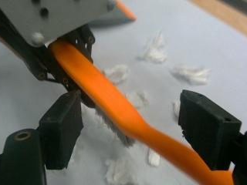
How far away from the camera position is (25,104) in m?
0.270

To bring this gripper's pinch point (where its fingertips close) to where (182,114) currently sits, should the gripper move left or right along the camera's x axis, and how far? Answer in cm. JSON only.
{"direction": "right", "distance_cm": 3.1}

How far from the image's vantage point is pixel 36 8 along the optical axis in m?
0.085

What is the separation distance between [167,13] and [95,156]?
357 millimetres

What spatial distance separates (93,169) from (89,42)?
0.519ft

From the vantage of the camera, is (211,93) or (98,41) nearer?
(211,93)

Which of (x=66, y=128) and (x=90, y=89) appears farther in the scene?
(x=90, y=89)

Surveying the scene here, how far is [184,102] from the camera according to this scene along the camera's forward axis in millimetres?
96

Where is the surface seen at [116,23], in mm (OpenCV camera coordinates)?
(-15, -159, 384)

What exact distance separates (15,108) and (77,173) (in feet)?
0.497

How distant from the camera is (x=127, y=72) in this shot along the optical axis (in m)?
0.305

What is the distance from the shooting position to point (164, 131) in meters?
0.245

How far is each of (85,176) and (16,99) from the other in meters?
0.175

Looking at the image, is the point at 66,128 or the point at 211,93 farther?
the point at 211,93

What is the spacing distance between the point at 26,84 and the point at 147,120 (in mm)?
220

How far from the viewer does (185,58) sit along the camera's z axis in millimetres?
324

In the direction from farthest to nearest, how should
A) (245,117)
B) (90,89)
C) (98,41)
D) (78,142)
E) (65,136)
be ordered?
(98,41) → (245,117) → (78,142) → (90,89) → (65,136)

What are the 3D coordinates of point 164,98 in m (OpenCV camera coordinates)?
(0.066, 0.009, 0.275)

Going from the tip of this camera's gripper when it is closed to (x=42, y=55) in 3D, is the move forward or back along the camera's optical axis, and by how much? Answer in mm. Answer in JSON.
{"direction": "forward", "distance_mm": 27}

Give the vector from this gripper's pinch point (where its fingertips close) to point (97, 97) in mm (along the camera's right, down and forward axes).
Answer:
(-24, -2, 21)

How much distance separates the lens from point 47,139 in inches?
2.65

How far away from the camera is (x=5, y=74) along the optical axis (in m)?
0.302

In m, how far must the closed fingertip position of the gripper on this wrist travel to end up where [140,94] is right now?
0.168

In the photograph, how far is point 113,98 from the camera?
0.416 ft

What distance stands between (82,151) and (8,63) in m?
0.237

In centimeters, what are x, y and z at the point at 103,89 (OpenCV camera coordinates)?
(-1.7, -0.2, 13.5)

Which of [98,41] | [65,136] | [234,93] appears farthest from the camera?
[98,41]
